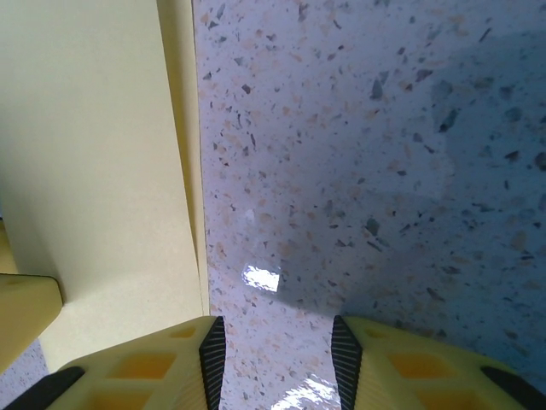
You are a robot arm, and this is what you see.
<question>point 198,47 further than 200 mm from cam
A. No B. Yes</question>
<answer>A. No</answer>
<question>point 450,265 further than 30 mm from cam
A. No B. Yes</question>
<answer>B. Yes</answer>
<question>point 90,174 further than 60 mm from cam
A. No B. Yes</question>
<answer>B. Yes</answer>
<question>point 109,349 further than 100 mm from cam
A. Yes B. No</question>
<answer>B. No</answer>
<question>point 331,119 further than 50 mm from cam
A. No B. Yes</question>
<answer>B. Yes</answer>
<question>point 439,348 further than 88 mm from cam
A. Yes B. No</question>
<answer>B. No</answer>
